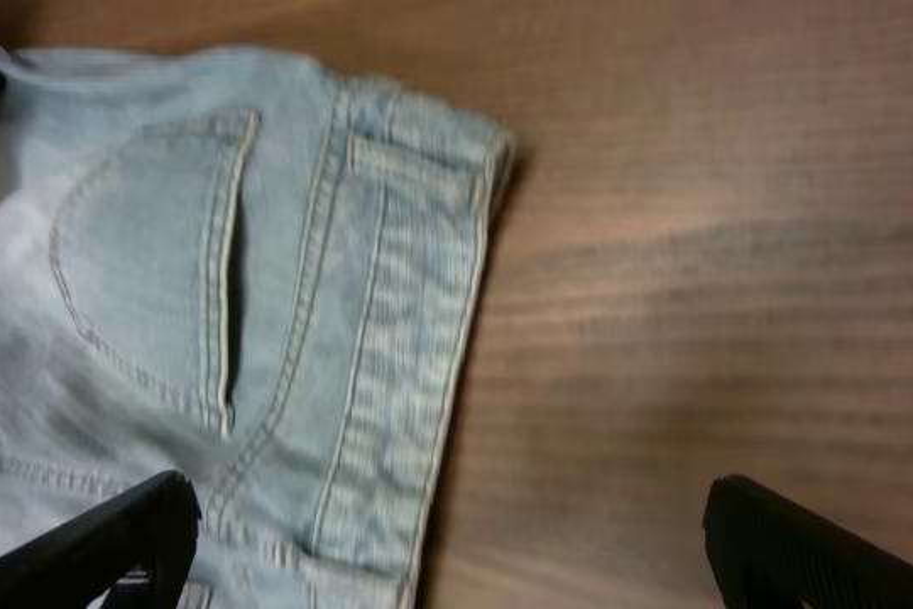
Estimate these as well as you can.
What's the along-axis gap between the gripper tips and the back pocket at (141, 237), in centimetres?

Close to 18.9 cm.

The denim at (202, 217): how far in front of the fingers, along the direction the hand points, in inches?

It's 6.9 in.

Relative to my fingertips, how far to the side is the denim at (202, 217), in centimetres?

For the denim at (202, 217): 11.7 cm left.

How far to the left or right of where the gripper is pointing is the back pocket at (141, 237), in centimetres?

It comes to 15.6 cm left.

